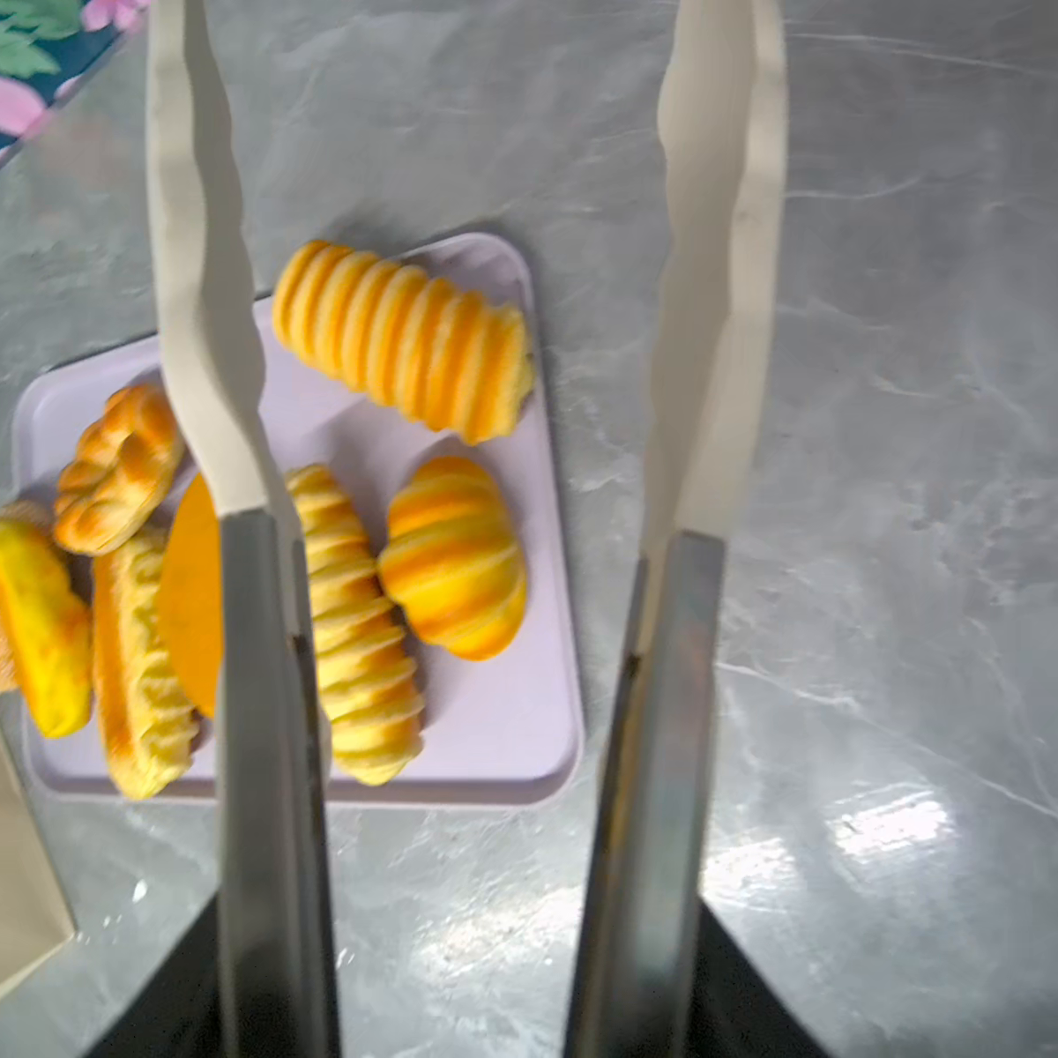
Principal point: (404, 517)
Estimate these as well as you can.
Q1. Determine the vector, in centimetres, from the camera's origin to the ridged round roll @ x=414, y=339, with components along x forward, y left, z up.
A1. [27.8, 1.6, 7.5]

